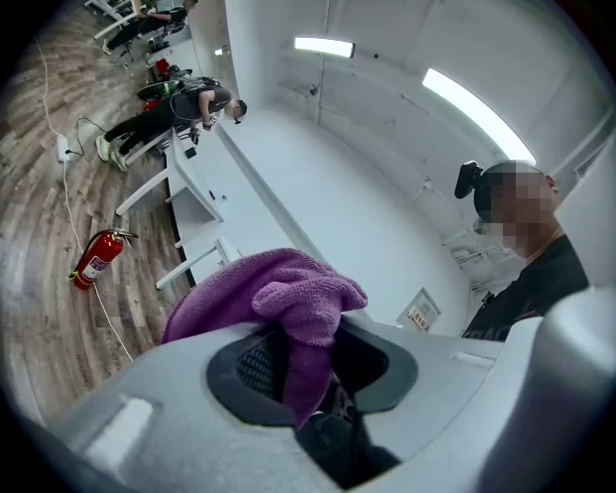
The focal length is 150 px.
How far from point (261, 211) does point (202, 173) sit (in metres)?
1.394

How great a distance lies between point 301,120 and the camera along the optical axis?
248.5cm

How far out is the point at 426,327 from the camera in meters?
1.395

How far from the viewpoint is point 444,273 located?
1589mm

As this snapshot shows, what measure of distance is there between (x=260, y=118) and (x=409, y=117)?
2.768 meters

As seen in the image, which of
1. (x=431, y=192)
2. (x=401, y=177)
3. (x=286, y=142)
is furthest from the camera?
(x=286, y=142)

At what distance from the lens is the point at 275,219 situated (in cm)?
183.2

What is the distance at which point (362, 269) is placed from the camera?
1554 millimetres

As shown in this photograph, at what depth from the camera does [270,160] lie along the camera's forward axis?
79.65 inches

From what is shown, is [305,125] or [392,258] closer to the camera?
[392,258]

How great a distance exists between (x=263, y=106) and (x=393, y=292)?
4481 mm

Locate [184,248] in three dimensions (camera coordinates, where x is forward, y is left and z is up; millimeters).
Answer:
(1619, 1581, -35)

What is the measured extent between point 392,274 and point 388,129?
195.1cm

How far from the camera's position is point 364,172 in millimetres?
2056

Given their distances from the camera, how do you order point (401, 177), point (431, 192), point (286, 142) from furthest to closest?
point (286, 142) > point (401, 177) > point (431, 192)

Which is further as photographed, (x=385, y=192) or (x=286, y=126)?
(x=286, y=126)

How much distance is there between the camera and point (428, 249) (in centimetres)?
168.4

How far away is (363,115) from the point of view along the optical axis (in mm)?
1728

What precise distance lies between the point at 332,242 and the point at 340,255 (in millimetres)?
166

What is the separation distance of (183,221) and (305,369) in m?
2.447

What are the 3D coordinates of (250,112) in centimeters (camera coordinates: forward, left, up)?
(257.6, 130.3, 302.8)

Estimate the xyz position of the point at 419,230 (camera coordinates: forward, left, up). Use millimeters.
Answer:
(1766, -1506, 208)

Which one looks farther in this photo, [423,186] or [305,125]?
[305,125]
